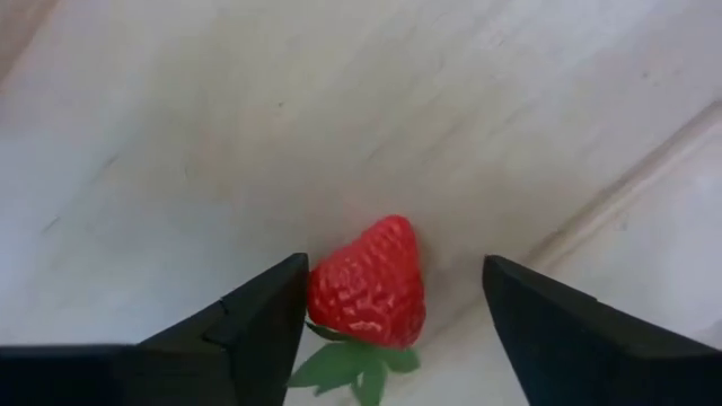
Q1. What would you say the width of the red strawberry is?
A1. Approximately 3.0 cm.

